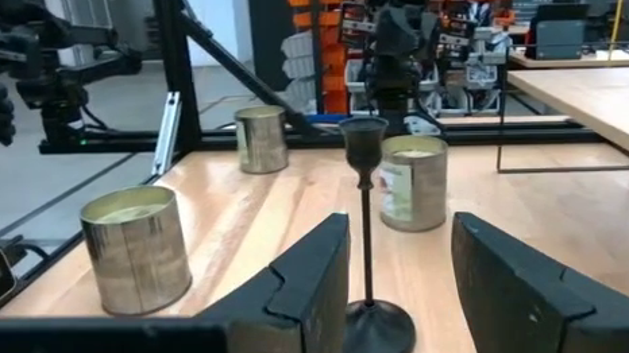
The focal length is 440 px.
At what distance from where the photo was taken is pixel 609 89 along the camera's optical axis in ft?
1.40

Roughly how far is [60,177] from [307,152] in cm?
283.0

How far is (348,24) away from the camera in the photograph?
558 millimetres

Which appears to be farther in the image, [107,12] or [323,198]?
[107,12]

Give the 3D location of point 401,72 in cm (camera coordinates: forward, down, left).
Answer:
(69.5, -17.1, -14.3)

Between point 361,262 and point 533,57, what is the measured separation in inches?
84.63

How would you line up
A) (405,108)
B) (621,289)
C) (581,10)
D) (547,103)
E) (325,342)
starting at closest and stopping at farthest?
(325,342), (621,289), (547,103), (405,108), (581,10)

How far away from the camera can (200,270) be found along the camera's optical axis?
442 millimetres

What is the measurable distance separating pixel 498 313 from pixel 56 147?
35.30 inches

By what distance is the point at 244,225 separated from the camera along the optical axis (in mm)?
523

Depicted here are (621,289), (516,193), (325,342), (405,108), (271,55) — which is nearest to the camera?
(325,342)

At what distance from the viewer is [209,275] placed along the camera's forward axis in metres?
0.43

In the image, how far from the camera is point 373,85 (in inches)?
28.65

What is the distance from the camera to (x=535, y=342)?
6.4cm

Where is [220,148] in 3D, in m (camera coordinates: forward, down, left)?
(0.799, -0.050, 0.166)

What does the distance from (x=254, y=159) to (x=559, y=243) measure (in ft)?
1.43

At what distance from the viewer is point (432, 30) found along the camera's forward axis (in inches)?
21.17

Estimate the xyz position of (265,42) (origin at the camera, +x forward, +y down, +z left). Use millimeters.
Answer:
(4044, -1246, 449)

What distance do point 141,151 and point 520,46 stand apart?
7.615 ft

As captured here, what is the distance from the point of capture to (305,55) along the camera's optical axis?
283.7 centimetres

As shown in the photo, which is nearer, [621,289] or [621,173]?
[621,289]

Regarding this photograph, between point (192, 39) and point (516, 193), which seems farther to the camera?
point (192, 39)

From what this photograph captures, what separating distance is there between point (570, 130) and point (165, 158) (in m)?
0.69
